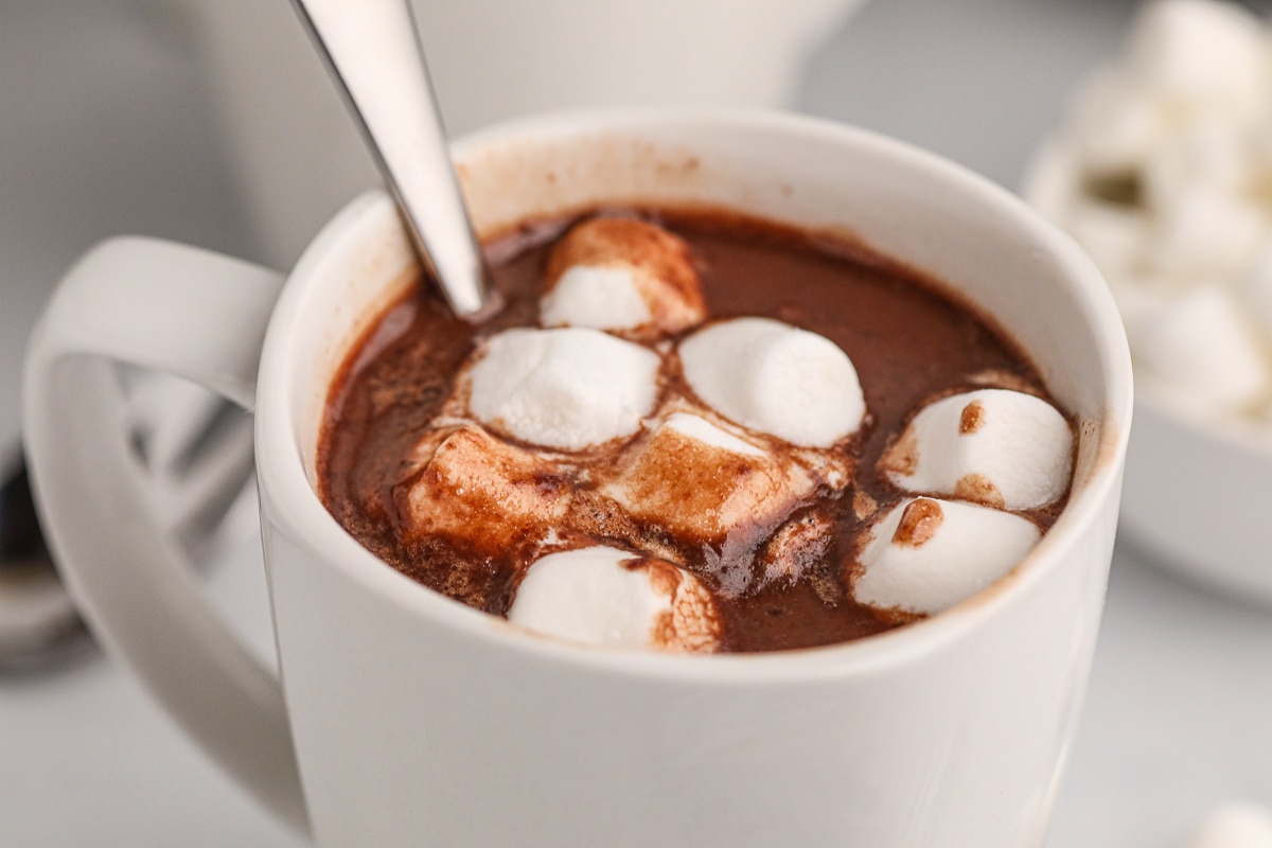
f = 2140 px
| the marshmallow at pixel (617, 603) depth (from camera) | 18.4 centimeters |
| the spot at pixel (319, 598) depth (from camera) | 18.3 centimeters |
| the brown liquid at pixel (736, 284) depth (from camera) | 23.5 centimeters |
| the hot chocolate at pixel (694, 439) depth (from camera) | 20.4 centimeters |
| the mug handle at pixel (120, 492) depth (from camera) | 22.9 centimeters |
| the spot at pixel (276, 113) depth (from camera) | 29.9 centimeters |
